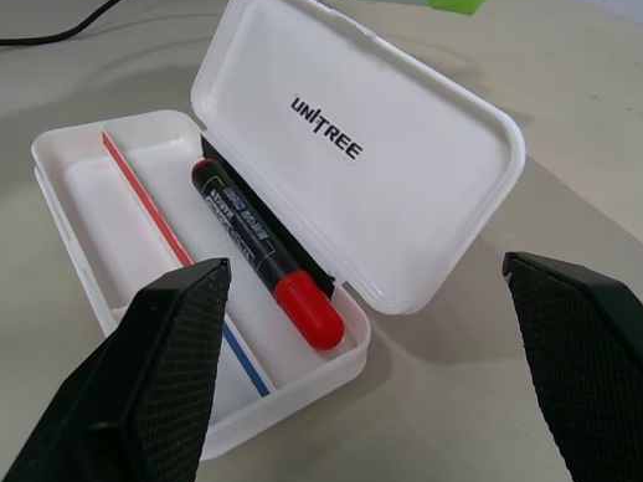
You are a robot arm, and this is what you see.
estimated width of the marker seen at <304, 303>	1.4 cm
the marker seen at <304, 303> z-depth	17.2 cm
